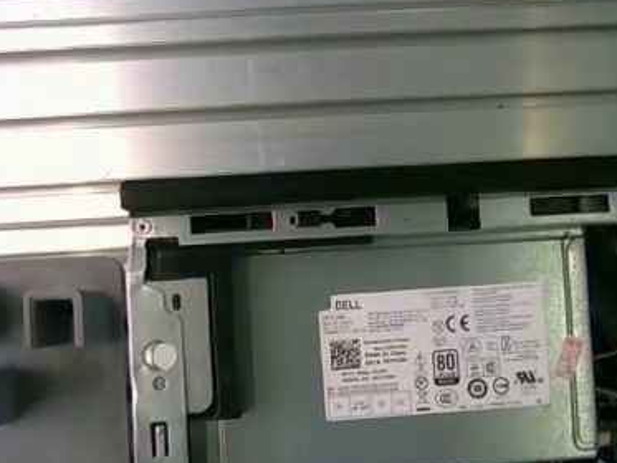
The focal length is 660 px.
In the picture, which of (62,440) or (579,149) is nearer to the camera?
(62,440)

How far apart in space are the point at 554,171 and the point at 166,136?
240mm

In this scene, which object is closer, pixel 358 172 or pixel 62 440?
pixel 358 172

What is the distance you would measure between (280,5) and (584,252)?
0.248 m

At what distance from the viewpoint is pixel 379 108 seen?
0.391 m

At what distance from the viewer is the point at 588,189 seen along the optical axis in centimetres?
21.6

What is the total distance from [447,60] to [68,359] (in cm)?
28.1

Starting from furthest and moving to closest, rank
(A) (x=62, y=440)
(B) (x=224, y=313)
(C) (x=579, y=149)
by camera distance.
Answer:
(C) (x=579, y=149), (A) (x=62, y=440), (B) (x=224, y=313)

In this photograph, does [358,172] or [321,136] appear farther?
[321,136]

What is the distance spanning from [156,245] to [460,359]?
4.27 inches

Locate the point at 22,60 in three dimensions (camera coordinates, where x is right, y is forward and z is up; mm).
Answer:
(-168, 390, 100)

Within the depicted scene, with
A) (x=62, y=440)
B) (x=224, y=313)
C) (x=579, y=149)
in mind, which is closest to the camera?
(x=224, y=313)

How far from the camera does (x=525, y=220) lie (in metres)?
0.216

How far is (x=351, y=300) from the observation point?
0.221 m

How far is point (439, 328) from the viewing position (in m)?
0.220

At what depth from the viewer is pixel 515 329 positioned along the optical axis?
0.221m

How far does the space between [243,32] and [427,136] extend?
0.124 metres

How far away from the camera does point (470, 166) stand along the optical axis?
0.214 metres

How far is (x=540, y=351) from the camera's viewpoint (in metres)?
0.220

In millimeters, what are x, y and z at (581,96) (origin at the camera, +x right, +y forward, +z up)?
(162, 393, 80)

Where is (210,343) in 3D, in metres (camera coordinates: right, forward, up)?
(-0.031, 0.208, -0.036)

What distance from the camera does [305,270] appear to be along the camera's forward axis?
22.1 cm

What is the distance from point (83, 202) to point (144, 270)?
0.192m
